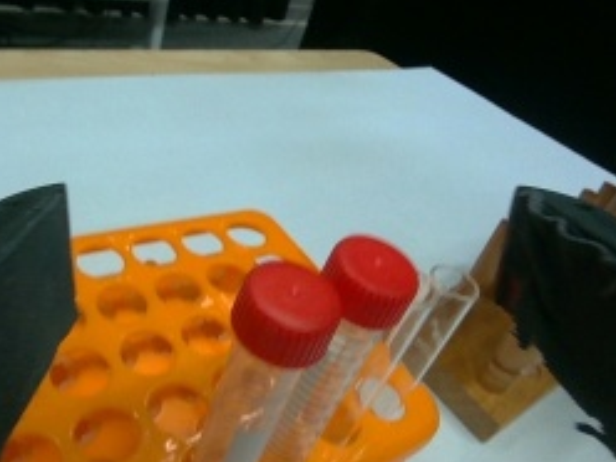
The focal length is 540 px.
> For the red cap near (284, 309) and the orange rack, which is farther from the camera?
orange rack
